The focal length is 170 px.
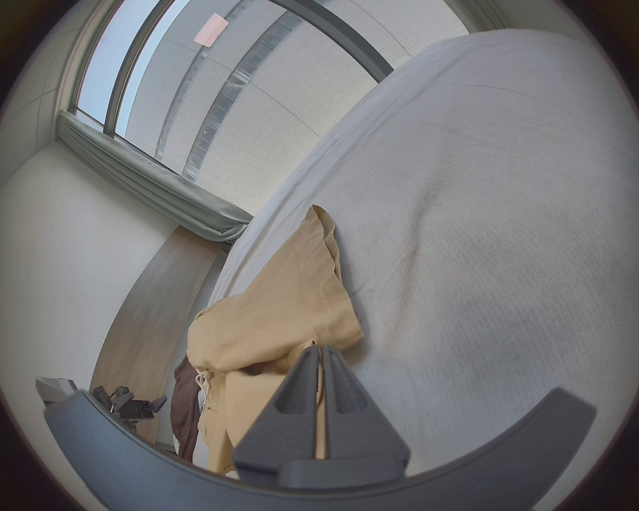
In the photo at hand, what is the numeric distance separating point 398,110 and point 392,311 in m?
0.372

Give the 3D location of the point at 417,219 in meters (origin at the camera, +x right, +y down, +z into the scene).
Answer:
(0.078, -0.029, 0.125)

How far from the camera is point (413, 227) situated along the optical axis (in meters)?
0.125

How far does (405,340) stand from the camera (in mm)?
91

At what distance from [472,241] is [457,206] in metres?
0.032

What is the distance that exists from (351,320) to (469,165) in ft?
0.502

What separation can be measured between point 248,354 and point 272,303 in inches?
2.25

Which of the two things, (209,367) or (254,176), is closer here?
(209,367)

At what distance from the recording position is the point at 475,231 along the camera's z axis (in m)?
0.084

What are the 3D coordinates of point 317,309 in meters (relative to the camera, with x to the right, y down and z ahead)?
(-0.002, 0.040, 0.126)

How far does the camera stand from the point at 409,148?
6.99 inches

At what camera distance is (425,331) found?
0.084 meters

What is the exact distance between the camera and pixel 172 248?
0.993m

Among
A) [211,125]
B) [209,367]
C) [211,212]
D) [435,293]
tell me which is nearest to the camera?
[435,293]

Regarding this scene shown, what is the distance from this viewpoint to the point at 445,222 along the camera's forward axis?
104mm

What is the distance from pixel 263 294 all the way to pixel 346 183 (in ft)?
0.679

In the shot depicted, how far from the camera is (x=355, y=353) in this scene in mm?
111

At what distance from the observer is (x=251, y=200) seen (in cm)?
120.4

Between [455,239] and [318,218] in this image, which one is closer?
[455,239]

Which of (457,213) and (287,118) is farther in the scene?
(287,118)

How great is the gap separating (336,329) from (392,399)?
54 mm

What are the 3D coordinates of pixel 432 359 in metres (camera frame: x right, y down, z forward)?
(0.060, 0.055, 0.074)

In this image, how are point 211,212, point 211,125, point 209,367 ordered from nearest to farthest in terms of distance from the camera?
point 209,367 < point 211,125 < point 211,212
